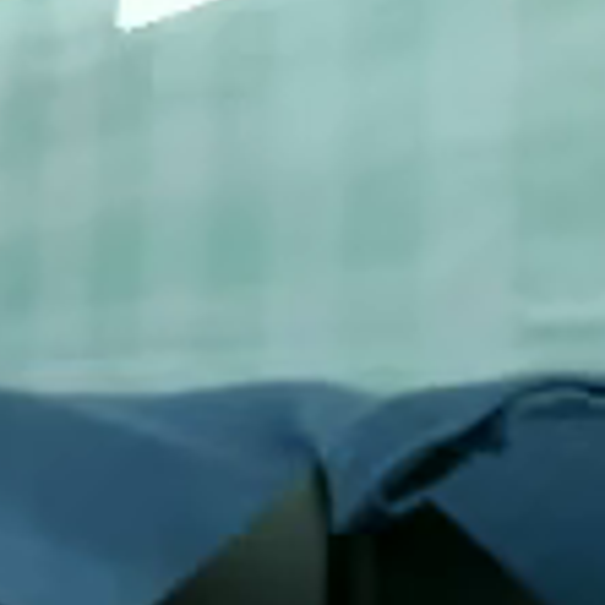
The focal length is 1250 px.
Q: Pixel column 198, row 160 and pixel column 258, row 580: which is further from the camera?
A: Pixel column 198, row 160 is farther.
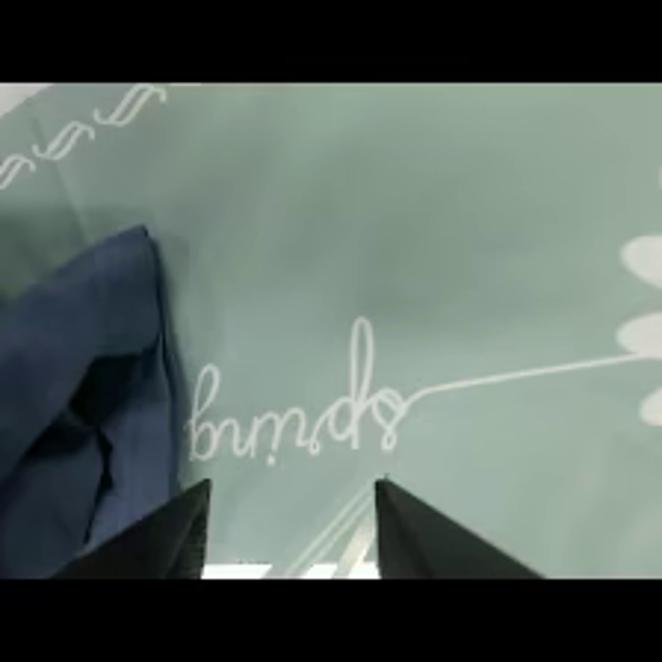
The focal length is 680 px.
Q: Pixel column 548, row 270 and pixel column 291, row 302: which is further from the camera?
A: Pixel column 291, row 302 is farther.
